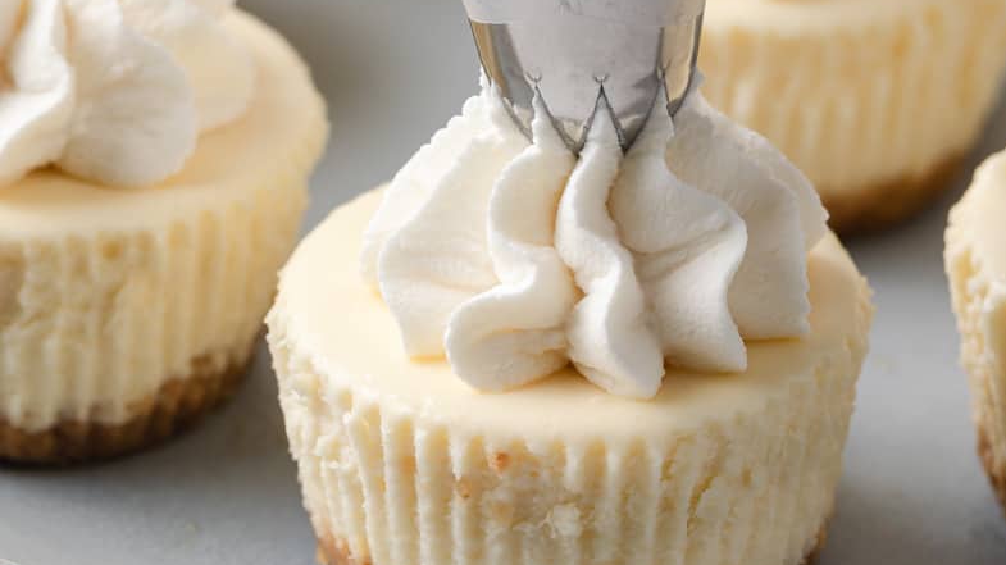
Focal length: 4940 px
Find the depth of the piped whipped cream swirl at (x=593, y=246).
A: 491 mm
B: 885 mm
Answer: A
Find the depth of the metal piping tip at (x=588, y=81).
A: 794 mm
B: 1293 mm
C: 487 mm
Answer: C
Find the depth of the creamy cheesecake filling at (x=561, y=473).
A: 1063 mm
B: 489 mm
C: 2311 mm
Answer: B
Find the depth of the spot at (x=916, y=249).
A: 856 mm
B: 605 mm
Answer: B
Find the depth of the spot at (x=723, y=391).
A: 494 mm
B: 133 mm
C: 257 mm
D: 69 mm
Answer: A
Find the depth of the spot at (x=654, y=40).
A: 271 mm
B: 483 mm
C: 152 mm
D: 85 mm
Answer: B
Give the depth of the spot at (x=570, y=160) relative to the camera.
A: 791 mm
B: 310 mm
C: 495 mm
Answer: C
